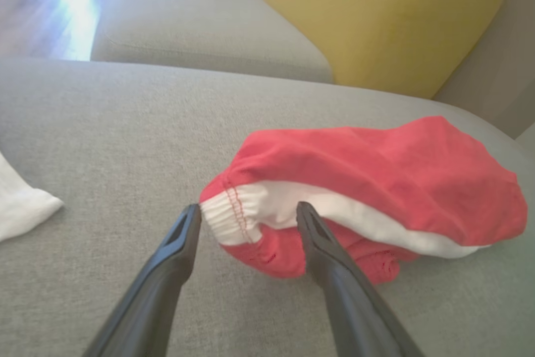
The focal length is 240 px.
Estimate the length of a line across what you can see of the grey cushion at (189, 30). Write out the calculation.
True size: about 53.0 cm
Opposite edges: (99, 22), (311, 43)
Size in pixels = sqrt((311 - 99)^2 + (43 - 22)^2) = 213 px
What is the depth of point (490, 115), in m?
0.610
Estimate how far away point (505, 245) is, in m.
0.230
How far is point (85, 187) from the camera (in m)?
0.164
